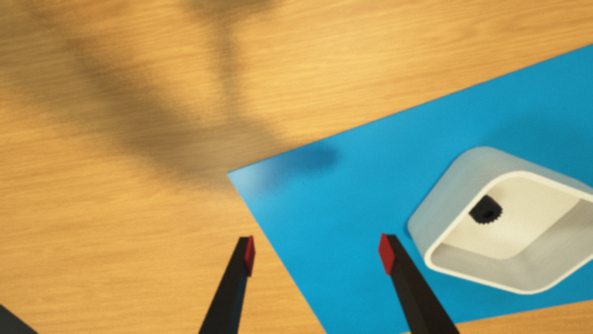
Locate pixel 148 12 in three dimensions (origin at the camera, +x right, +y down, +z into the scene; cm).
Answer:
(-10.9, -11.4, 18.2)

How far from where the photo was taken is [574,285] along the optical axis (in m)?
0.323

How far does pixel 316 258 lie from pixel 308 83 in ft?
0.689

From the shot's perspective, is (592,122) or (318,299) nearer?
(592,122)

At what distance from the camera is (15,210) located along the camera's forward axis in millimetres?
280

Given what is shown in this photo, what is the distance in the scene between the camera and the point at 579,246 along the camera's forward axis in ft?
0.795

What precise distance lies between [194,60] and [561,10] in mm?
274

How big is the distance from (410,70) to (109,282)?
447mm

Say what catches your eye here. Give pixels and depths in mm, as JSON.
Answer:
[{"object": "gear", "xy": [485, 211], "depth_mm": 240}, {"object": "tray", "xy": [524, 232], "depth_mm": 275}]

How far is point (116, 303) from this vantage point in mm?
367

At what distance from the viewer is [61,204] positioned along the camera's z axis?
10.80 inches

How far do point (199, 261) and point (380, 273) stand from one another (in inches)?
9.16

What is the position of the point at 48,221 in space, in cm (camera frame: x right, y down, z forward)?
(-28.8, 6.3, 28.7)

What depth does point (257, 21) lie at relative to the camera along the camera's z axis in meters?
0.184

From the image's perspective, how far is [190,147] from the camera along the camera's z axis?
0.236m

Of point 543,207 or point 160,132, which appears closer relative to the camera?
point 160,132

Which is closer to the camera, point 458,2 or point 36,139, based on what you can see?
point 458,2

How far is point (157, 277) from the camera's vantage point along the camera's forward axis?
335 millimetres
